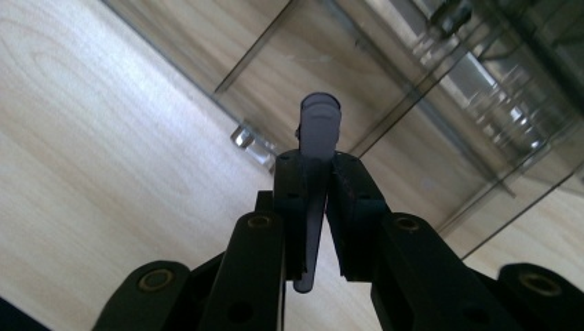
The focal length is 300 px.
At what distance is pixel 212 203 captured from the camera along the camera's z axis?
17.4 cm

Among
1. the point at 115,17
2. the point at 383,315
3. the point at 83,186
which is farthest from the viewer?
the point at 83,186

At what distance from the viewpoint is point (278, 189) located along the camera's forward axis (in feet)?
0.25

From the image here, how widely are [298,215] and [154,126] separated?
12.1 cm

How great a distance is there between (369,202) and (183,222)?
0.443 ft

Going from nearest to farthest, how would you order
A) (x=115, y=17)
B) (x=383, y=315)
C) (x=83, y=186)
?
(x=383, y=315)
(x=115, y=17)
(x=83, y=186)

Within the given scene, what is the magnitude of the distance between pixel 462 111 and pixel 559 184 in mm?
75

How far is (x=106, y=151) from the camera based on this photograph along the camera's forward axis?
166 mm

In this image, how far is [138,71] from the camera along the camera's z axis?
0.508 feet

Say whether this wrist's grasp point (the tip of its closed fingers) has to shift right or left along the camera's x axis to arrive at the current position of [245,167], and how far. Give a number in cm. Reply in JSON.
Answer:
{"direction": "left", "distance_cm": 3.4}

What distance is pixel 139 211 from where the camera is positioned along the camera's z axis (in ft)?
0.57

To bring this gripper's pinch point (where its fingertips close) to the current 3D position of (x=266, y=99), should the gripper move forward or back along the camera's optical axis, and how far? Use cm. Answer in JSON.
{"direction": "forward", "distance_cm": 4.6}

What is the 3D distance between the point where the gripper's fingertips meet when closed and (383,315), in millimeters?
53

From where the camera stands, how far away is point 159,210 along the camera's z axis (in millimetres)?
175

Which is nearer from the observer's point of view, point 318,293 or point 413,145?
point 413,145

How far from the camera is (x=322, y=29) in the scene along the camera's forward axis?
0.491ft

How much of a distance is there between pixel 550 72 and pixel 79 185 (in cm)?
26.4

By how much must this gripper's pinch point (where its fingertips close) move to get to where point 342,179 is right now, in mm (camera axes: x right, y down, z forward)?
(5, -3, -30)

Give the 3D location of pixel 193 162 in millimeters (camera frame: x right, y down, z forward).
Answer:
(-55, -2, 168)

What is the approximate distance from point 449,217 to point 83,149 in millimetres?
213

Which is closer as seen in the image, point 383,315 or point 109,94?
point 383,315

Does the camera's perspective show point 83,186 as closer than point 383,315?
No

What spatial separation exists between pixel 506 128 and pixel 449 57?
52mm

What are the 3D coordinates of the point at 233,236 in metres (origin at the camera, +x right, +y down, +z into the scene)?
(-0.013, 0.016, 0.065)

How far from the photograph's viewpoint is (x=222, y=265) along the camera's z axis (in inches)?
2.25

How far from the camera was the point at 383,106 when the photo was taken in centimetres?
16.0

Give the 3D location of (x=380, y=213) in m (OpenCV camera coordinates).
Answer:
(0.022, 0.012, 0.073)
